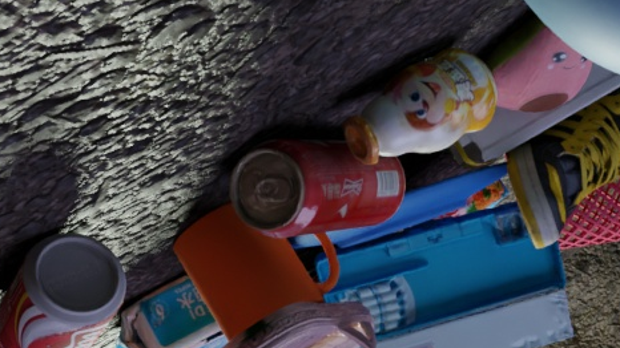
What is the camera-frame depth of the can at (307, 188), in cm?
87.5
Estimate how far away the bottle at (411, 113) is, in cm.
85.1
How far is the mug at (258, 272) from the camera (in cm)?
93.3
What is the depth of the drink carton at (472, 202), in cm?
132.4
